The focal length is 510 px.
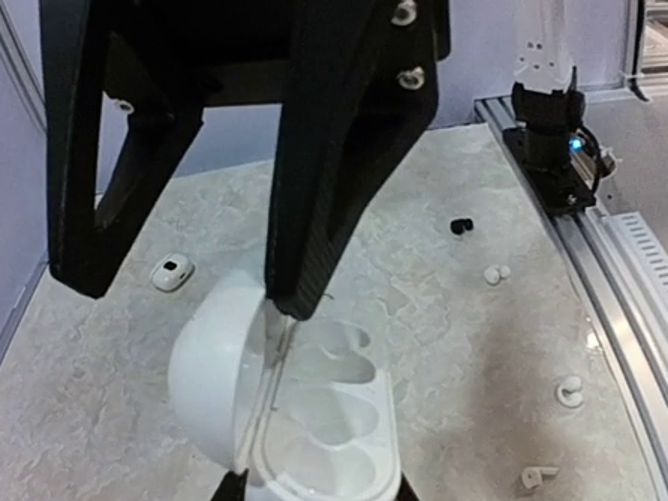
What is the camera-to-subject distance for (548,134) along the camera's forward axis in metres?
0.586

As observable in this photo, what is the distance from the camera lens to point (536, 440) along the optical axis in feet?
1.275

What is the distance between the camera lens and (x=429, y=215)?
0.625m

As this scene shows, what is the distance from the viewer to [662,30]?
93.9 cm

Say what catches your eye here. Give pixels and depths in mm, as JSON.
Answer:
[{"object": "case", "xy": [316, 432], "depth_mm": 79}]

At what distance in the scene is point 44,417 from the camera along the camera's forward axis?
49.0 centimetres

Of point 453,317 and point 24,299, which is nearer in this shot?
point 453,317

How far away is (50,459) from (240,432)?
50.8cm

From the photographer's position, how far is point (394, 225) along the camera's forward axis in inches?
24.48

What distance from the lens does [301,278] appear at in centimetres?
8.9

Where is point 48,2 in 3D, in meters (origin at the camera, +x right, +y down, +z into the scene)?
(-0.068, -0.059, 0.099)

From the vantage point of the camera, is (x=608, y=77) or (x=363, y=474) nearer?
(x=363, y=474)

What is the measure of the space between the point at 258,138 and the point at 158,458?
54.4 cm

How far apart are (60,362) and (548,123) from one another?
65.8 cm

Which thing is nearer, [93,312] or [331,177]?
[331,177]

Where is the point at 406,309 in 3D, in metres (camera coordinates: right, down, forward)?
(0.075, 0.061, 0.523)

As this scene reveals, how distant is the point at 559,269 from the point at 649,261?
0.109 m

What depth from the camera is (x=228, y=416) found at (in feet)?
0.229
